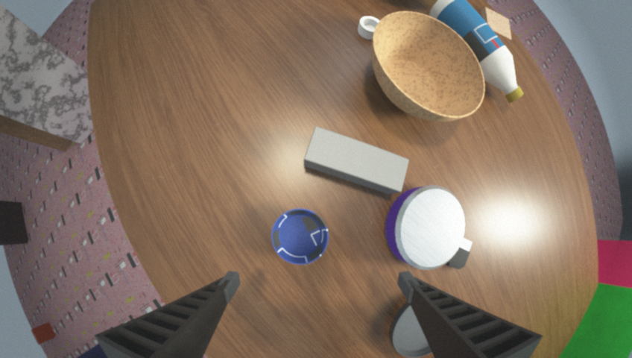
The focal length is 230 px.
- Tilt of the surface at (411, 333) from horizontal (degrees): 0 degrees
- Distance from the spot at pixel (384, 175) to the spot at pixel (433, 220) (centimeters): 6.6 centimeters
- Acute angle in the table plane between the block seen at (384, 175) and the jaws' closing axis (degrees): 18 degrees
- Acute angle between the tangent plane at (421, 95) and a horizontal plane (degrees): 0 degrees
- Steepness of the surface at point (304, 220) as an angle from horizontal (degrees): 1 degree
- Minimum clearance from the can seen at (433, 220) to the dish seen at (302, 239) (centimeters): 6.1 centimeters
